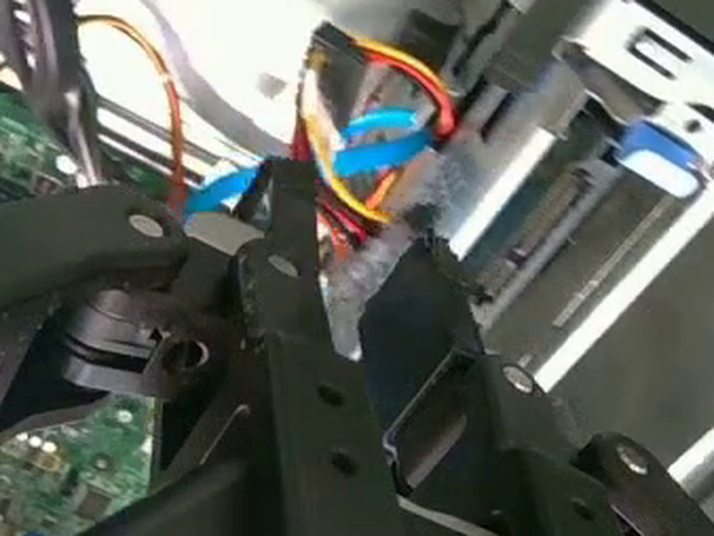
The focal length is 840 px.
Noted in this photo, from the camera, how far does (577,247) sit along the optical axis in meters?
0.20

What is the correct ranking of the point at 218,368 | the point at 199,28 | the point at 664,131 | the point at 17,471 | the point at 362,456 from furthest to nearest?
the point at 17,471 > the point at 199,28 > the point at 664,131 > the point at 218,368 > the point at 362,456

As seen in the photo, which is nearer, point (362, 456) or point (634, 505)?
point (362, 456)

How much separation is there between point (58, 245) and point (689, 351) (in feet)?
0.71

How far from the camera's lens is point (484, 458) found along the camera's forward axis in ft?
0.35

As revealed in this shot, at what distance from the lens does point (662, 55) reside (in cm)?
16.2

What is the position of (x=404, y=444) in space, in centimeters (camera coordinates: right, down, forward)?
(0.7, 2.6, 12.5)

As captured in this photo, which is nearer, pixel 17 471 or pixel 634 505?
pixel 634 505

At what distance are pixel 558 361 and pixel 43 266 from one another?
0.15 metres

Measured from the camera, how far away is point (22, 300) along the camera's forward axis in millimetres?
86

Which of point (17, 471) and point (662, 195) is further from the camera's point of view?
point (17, 471)

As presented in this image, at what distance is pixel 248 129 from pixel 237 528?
283 mm

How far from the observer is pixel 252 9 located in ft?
1.05

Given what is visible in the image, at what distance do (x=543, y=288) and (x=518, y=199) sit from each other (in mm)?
23

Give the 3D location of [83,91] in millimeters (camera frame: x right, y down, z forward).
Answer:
(-83, -53, 249)

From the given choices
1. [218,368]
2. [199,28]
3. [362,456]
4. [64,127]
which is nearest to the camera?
[362,456]

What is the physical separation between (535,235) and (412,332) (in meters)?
0.07

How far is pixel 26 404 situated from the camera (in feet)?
0.33

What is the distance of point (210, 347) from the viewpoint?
109 mm

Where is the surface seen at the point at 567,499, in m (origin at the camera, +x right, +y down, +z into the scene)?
(0.023, 0.026, 0.094)

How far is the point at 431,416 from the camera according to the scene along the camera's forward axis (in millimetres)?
124

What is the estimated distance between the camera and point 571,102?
19.4 cm

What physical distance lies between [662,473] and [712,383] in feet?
0.44
